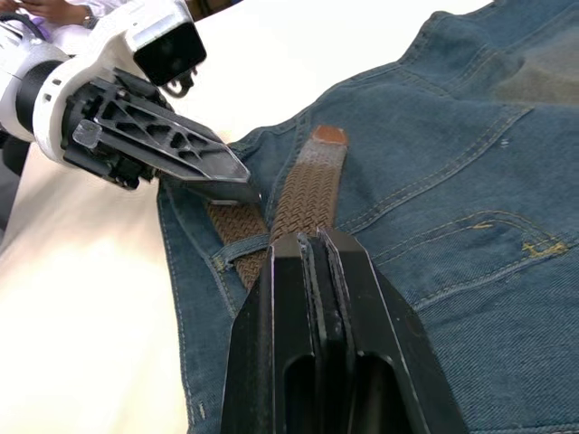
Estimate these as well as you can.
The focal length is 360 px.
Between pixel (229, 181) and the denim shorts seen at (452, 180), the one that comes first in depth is pixel (229, 181).
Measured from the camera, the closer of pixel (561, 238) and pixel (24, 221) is pixel (561, 238).
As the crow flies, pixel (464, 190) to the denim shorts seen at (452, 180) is 1.2 cm.
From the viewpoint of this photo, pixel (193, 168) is 18.6 cm away.
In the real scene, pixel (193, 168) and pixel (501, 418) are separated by 18.7 cm, point to point.
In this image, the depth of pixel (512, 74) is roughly 31.6 cm.
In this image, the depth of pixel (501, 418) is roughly 15.6 cm.
